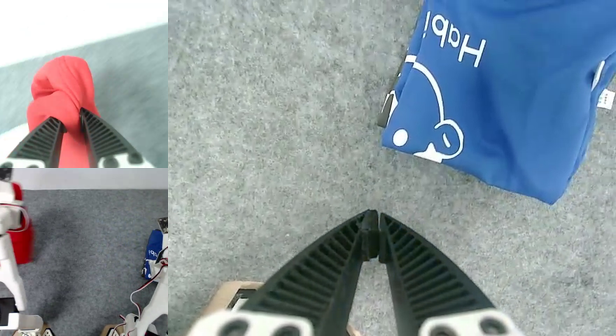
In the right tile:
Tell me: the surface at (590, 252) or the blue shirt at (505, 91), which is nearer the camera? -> The blue shirt at (505, 91).
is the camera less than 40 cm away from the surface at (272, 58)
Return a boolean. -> True
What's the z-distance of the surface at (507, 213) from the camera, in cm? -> 28.2 cm.
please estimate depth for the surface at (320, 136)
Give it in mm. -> 248 mm.
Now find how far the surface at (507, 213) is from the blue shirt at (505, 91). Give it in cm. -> 11.3 cm.
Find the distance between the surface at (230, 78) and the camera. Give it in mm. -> 233 mm.
